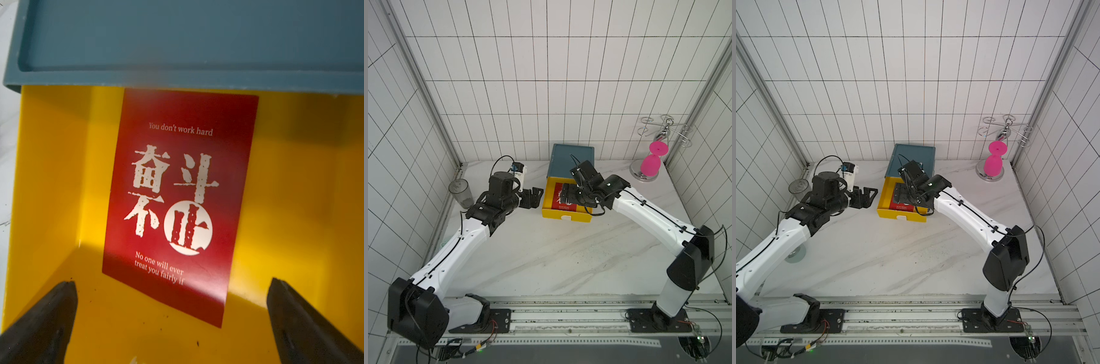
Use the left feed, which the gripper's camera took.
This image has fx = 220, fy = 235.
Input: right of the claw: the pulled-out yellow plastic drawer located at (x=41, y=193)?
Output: no
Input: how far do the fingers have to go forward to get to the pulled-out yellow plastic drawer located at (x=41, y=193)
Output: around 6.9 cm
